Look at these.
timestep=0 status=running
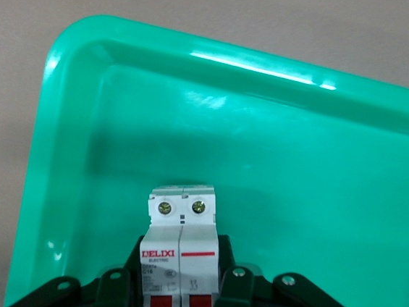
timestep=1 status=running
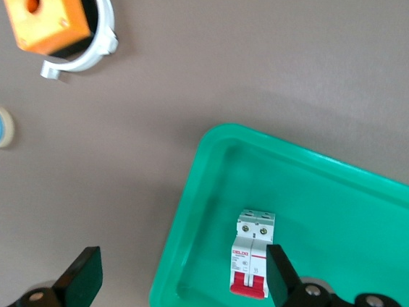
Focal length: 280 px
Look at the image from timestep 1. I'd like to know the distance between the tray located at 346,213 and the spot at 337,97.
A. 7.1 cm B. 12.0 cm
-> B
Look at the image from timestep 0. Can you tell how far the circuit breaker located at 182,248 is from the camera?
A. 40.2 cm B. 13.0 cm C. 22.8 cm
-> B
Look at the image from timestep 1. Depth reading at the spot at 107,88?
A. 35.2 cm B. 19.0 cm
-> A
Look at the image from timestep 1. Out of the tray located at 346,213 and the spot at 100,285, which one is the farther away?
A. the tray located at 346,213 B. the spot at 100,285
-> A
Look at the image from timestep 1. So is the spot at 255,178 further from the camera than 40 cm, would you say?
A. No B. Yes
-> A
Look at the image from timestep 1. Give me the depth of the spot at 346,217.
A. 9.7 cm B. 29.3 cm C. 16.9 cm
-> B
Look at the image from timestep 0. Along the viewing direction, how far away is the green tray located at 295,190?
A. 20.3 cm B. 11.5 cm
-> A
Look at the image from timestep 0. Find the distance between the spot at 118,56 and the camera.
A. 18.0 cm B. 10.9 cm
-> A
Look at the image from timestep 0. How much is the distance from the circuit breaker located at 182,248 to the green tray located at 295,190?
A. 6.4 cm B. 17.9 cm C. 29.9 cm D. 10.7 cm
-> D
